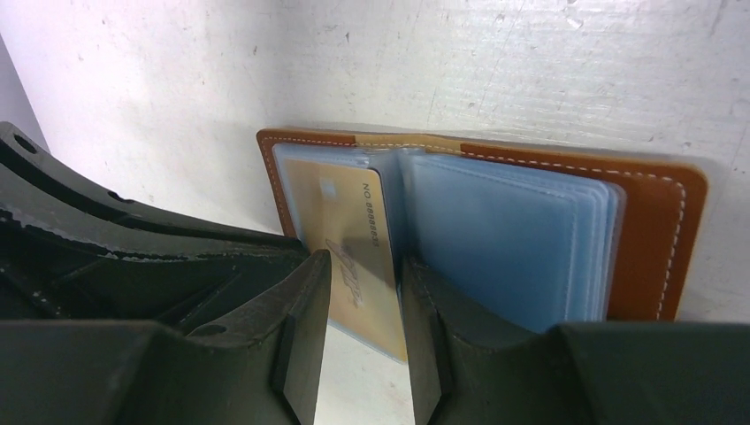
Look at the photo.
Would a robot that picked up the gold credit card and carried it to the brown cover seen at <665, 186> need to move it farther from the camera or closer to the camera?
closer
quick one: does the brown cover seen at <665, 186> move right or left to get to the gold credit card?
left
